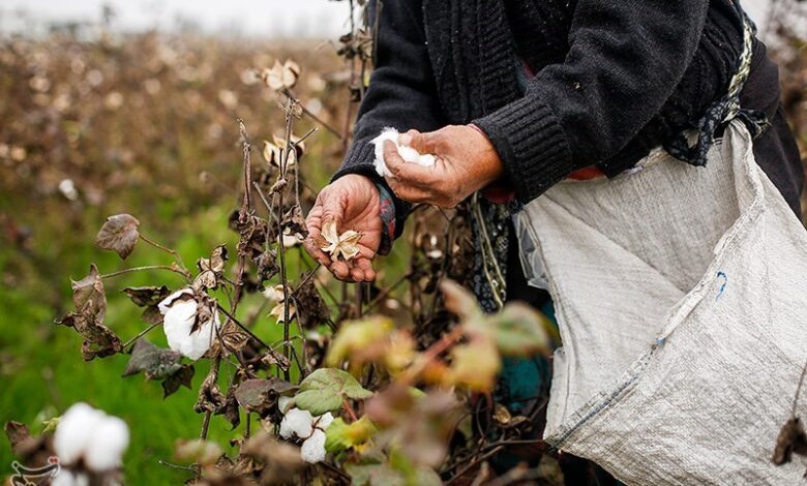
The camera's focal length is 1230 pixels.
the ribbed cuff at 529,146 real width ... 0.3 ft
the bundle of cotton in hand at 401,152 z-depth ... 4.3 ft
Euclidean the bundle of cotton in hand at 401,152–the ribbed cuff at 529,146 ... 0.5 ft
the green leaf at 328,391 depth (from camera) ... 4.2 ft
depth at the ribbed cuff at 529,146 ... 4.4 ft
